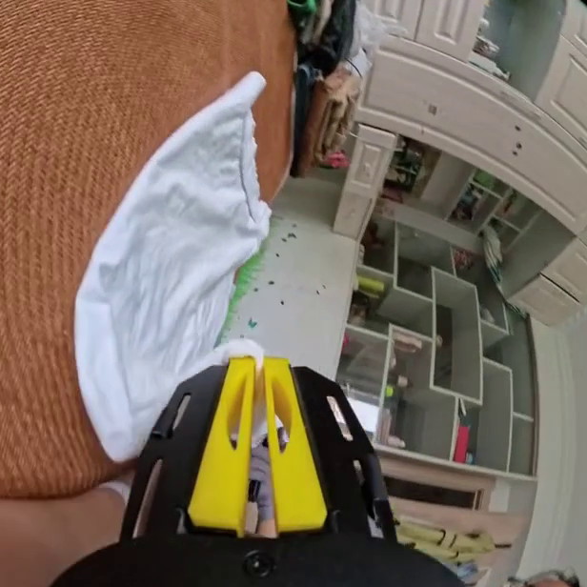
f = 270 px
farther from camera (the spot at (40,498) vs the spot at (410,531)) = spot at (410,531)
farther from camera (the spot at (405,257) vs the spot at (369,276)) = spot at (405,257)
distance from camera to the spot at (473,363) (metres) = 2.5
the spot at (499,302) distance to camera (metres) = 2.9
